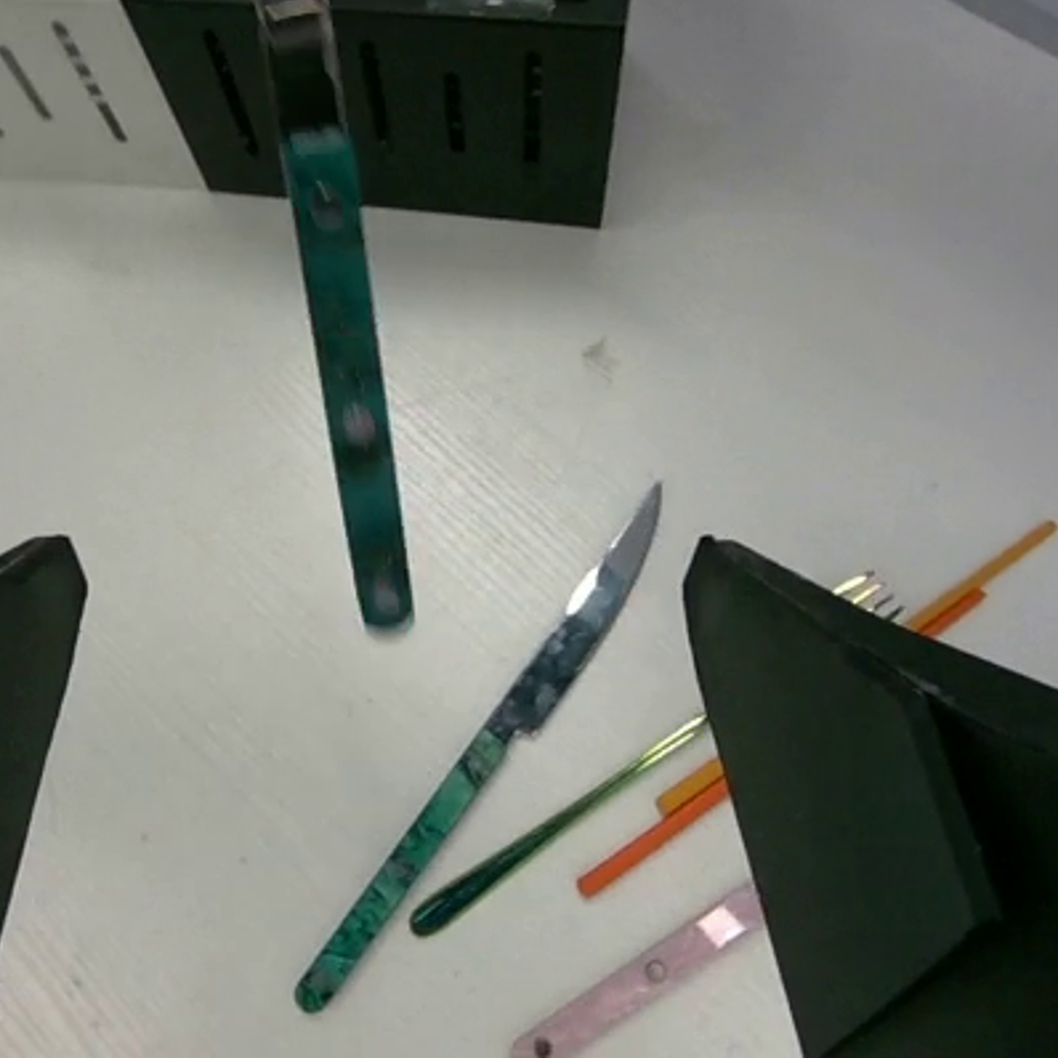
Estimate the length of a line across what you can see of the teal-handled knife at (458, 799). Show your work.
Real size ≈ 22.1 cm
Endpoints: (310, 1011), (658, 515)
Apparent size = √((658 - 310)² + (1011 - 515)²) = 606 px
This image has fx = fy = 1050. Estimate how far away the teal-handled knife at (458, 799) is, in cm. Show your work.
Depth = focal length × real size / apparent size = 1050 × 22.1 / 606 = 38.3 cm
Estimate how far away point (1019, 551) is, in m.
0.393
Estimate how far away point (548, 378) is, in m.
0.446
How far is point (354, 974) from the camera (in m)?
0.366
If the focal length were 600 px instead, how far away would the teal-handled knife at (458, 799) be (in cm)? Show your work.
Depth = focal length × real size / apparent size = 600 × 22.1 / 606 = 21.9 cm
